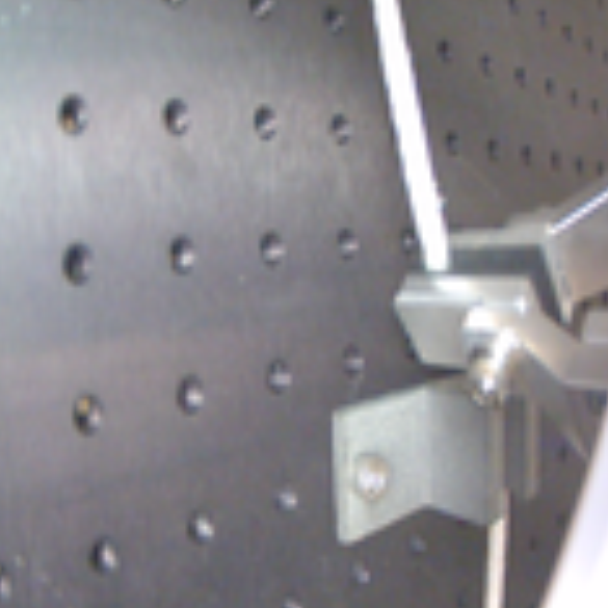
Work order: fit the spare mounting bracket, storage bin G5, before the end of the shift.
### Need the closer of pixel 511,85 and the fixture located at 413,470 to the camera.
The fixture located at 413,470

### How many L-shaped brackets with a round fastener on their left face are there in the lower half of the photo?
One

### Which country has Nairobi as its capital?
Kenya

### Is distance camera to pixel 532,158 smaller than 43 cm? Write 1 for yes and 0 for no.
1

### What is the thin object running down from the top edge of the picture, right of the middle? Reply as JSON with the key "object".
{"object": "thin white rod or strip"}

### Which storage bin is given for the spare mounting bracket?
G5

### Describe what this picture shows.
A blurry close-up of a dark metal panel dotted with rows of holes, with silvery metal brackets and a thin white strip in front of it.

